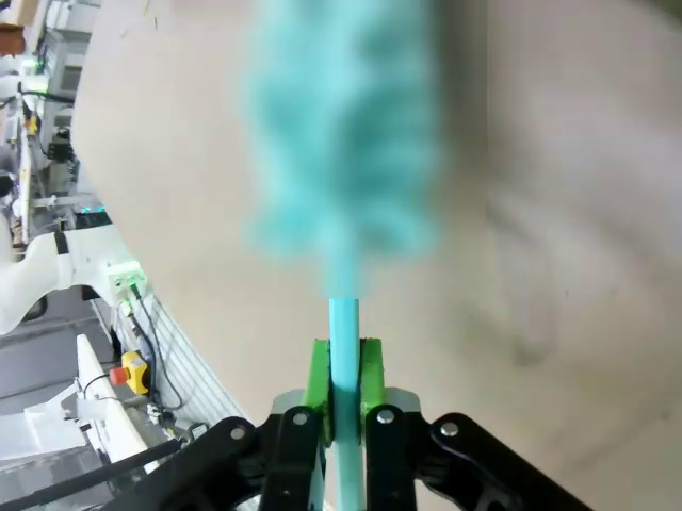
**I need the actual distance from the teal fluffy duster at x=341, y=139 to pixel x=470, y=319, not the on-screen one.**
0.150 m

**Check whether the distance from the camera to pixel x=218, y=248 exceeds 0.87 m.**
Nope

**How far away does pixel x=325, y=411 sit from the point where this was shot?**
0.110 m

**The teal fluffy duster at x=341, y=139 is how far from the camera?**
0.105 m

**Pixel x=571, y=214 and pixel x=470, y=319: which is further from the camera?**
Pixel x=470, y=319

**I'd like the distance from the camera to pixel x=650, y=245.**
0.148 m

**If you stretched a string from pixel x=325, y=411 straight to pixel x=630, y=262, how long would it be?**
0.163 m

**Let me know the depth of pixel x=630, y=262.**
0.156 m

